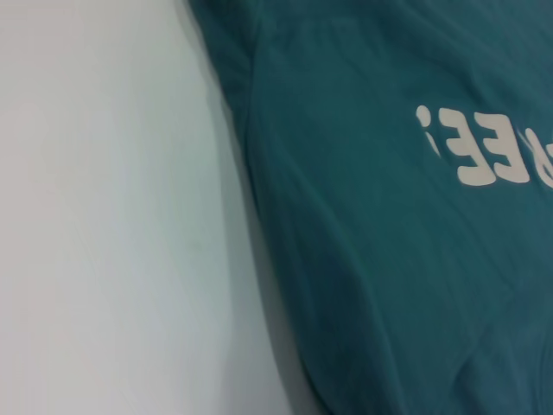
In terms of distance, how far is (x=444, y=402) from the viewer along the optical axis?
0.757 feet

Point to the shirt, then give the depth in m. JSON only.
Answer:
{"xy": [389, 286], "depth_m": 0.237}

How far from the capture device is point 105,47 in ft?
0.766

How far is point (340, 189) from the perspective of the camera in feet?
0.815

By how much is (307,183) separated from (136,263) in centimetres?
8.5

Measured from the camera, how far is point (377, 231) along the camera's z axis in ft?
0.818

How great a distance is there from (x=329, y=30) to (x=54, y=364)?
232 millimetres

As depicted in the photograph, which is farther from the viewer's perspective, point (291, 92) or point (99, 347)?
point (291, 92)

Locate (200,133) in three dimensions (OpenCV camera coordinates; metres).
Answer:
(-0.032, -0.035, 0.237)

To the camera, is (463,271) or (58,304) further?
(463,271)

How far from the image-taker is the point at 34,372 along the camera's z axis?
0.163 metres

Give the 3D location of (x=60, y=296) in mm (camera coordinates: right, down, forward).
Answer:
(-70, 29, 176)

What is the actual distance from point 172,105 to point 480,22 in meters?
0.306

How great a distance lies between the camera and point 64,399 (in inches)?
6.43

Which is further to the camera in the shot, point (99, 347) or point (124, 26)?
point (124, 26)

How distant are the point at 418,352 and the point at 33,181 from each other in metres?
0.171

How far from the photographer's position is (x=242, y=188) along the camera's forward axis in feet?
0.772

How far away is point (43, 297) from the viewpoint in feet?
0.570
